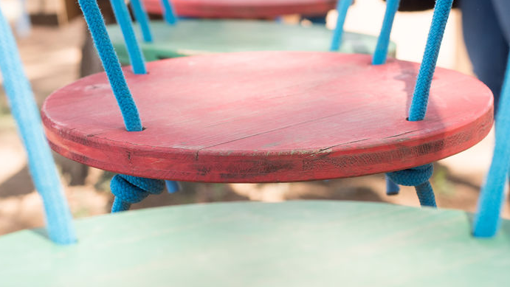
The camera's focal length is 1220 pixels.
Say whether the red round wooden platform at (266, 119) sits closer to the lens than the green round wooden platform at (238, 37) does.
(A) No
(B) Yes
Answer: (B)
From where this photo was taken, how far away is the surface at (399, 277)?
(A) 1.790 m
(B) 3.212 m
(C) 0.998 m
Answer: (C)
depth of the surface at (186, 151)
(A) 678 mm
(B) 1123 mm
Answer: (B)
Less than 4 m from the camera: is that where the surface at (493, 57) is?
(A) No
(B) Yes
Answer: (B)
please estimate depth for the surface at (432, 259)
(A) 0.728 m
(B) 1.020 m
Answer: (B)
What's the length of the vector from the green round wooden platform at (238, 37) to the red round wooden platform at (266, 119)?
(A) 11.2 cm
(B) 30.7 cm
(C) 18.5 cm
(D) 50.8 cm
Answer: (D)
